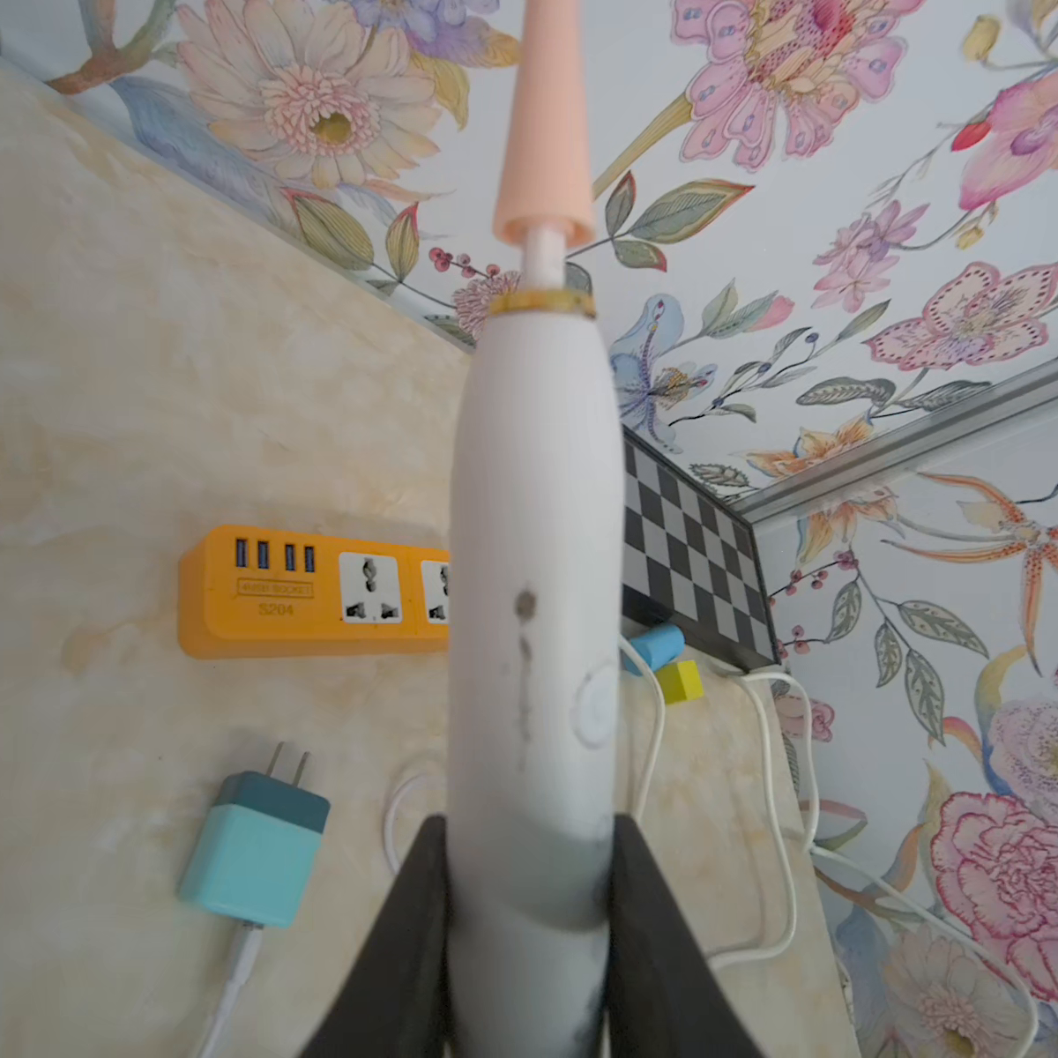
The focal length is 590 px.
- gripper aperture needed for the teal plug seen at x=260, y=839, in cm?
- roughly 4.3 centimeters
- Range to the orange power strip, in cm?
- roughly 26.2 centimeters
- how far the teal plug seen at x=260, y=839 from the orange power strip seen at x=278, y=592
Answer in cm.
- roughly 9.1 centimeters
